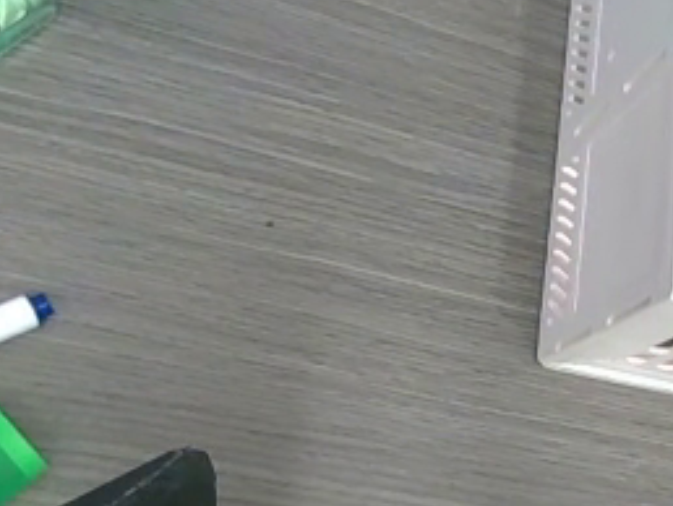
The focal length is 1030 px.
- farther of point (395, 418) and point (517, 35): Point (517, 35).
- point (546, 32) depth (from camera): 15 in.
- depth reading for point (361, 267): 13 in.
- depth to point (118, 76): 14 in.
